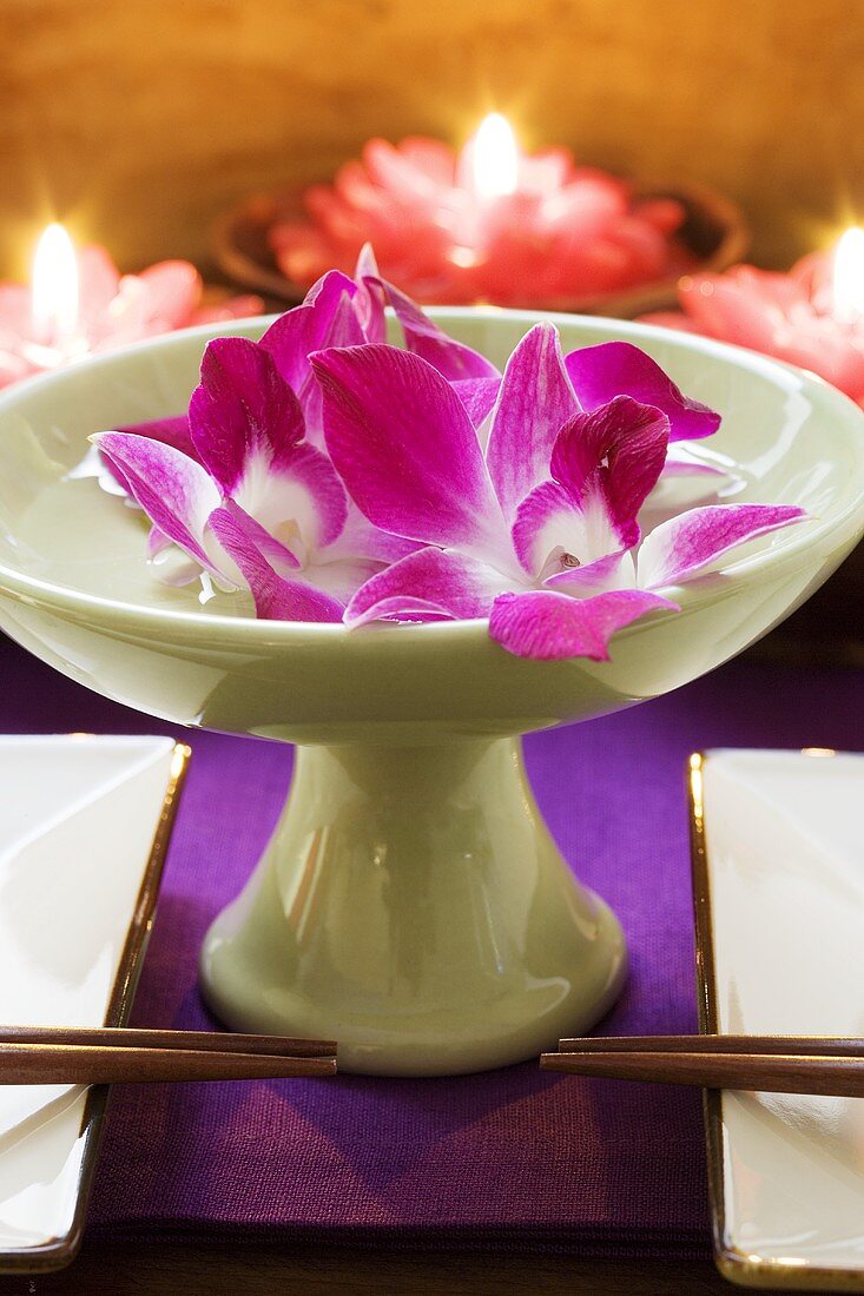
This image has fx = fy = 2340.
i need the depth for the bowl pedestal base
14.4 in.
What's the depth to the spot at (646,1058)?
Roughly 13.2 in.
Based on this photo, what's the distance between the pink orchid flower at (521,495) and the candle flame at (54,286)?
Around 7.4 in.
The candle flame at (54,286) is further than the pink orchid flower at (521,495) by how much?
Estimated 6.1 in.
Report the depth value at the wooden bowl behind.
It's 21.9 in away.
The orchid petal at (408,449) and the pink floating candle at (481,222): how much farther off is the second one?
By about 7.6 in.
Is the spot at (257,10) less than 14 in from the camera?
Nope.
